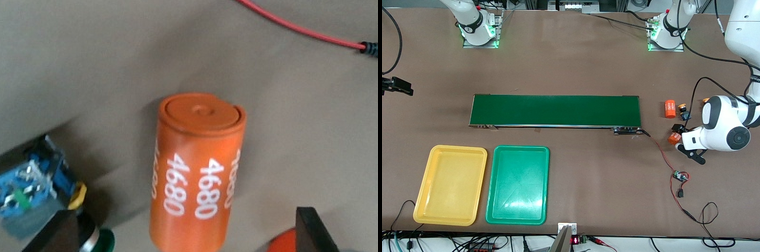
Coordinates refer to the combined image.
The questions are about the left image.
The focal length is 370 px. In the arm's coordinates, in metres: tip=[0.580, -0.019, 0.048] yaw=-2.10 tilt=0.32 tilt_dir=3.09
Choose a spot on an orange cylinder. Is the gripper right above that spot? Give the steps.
Orange cylinder: at (195, 177)
Where the gripper would land: (185, 194)
Offset right in the image ≈ 0.005 m
Offset up in the image ≈ 0.009 m
Image right, in the arm's axes = (cos(yaw), sin(yaw)) = (cos(-2.10), sin(-2.10)) = (-0.505, -0.863)
Image up, in the arm's axes = (-sin(yaw), cos(yaw)) = (0.863, -0.505)
Move = offset right * image right + offset up * image up = 0.005 * (-0.505, -0.863) + 0.009 * (0.863, -0.505) = (0.005, -0.009) m
Goal = tip + move = (0.580, -0.019) + (0.005, -0.009) = (0.585, -0.028) m
Distance to move = sqrt(0.005^2 + (-0.009)^2) = 0.010 m
Lined up (within 0.02 m)? 0.010 < 0.02, so yes
